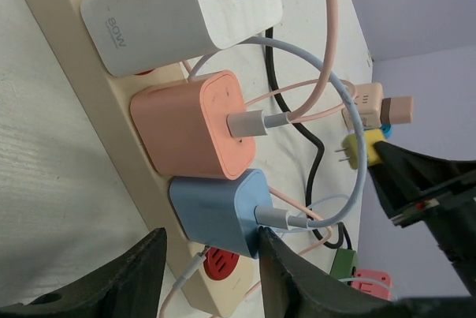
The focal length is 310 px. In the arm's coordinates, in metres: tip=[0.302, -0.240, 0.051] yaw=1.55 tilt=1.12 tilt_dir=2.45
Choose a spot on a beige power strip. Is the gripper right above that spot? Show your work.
Beige power strip: at (105, 95)
Going straight down, the gripper lands at: (211, 234)
Gap right in the picture ~ -0.037 m
Gap up in the picture ~ 0.063 m
Picture right, in the arm's axes = (cos(yaw), sin(yaw)) = (cos(1.55), sin(1.55)) = (0.021, 1.000)
Picture up, in the arm's axes = (-sin(yaw), cos(yaw)) = (-1.000, 0.021)
Move = gap right * picture right + gap up * picture up = -0.037 * (0.021, 1.000) + 0.063 * (-1.000, 0.021) = (-0.064, -0.036) m
New position = tip + move = (0.302, -0.240) + (-0.064, -0.036) = (0.238, -0.276) m
Distance to move = sqrt((-0.064)**2 + (-0.036)**2) = 0.073 m
Lined up (within 0.02 m)? 0.073 >= 0.02, so no
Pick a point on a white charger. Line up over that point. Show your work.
White charger: at (142, 31)
Going straight down, the gripper lands at: (211, 234)
Gap right in the picture ~ -0.046 m
Gap up in the picture ~ 0.078 m
Picture right, in the arm's axes = (cos(yaw), sin(yaw)) = (cos(1.55), sin(1.55)) = (0.021, 1.000)
Picture up, in the arm's axes = (-sin(yaw), cos(yaw)) = (-1.000, 0.021)
Move = gap right * picture right + gap up * picture up = -0.046 * (0.021, 1.000) + 0.078 * (-1.000, 0.021) = (-0.079, -0.044) m
New position = tip + move = (0.302, -0.240) + (-0.079, -0.044) = (0.223, -0.284) m
Distance to move = sqrt((-0.079)**2 + (-0.044)**2) = 0.090 m
Lined up to begin with (within 0.02 m)? 0.090 >= 0.02, so no
